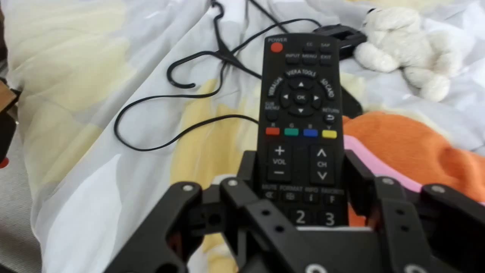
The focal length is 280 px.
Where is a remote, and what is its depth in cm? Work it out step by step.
Position in the image: (301, 126)
Edges: (258, 131), (342, 129)
Size in pixels = sqrt((342 - 258)**2 + (131 - 129)**2) = 84 px
True size ~ 4.8 cm
Depth = focal length * true size / size in pixels = 280 * 4.8 / 84 = 16.0 cm
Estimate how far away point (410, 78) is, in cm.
49.5
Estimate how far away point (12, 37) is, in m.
0.466
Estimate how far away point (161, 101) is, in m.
0.410
